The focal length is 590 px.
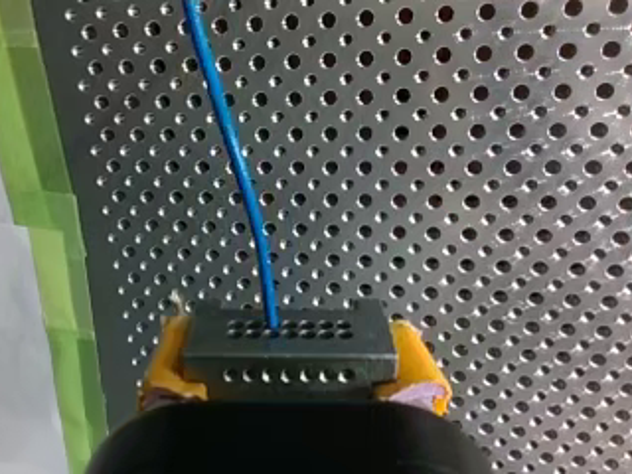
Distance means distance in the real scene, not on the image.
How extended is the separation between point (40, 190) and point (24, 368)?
0.534 feet

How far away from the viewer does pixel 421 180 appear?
13.73 inches

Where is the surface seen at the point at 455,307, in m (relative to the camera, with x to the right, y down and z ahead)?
(0.087, 0.044, 0.376)

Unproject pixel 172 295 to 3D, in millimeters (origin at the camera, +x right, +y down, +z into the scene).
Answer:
(-100, 41, 408)

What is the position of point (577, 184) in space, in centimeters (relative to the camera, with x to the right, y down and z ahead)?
(14.2, -2.8, 33.5)

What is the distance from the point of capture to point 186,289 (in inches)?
15.88

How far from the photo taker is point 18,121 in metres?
0.376

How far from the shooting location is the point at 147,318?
1.375 feet

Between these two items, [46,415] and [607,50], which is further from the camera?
[46,415]

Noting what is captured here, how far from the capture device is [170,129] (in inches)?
14.31

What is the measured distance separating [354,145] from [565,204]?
0.398ft

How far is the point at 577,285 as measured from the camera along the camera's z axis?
357mm

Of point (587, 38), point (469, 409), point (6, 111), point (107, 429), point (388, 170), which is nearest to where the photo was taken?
point (587, 38)

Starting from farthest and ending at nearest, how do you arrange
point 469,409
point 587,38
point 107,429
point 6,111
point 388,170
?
point 107,429 → point 469,409 → point 6,111 → point 388,170 → point 587,38

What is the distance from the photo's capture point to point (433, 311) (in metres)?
0.380

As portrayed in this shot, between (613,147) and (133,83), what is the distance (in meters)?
0.271

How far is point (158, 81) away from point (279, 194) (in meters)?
0.097

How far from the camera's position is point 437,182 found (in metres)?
0.347

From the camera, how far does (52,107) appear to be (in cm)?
36.7

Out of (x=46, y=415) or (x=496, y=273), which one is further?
(x=46, y=415)

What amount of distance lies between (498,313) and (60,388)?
337 mm

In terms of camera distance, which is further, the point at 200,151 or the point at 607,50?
the point at 200,151

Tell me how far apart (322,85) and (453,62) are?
7.0 centimetres
